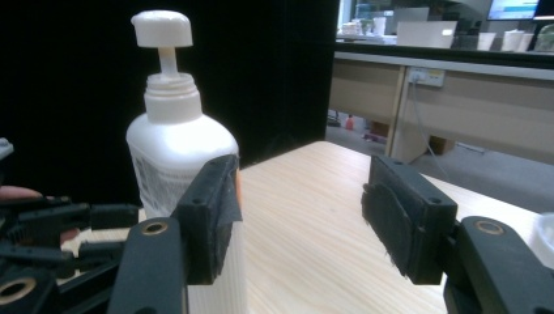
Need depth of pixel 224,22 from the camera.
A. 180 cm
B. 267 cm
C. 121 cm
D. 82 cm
C. 121 cm
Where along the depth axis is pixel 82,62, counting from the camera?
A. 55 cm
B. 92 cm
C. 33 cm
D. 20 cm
B. 92 cm
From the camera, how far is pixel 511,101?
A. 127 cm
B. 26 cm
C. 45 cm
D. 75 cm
A. 127 cm
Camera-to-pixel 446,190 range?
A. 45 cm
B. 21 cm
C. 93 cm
A. 45 cm
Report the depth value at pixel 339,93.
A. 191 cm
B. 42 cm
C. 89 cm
A. 191 cm
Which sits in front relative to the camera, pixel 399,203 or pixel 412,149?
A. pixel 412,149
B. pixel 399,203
B. pixel 399,203
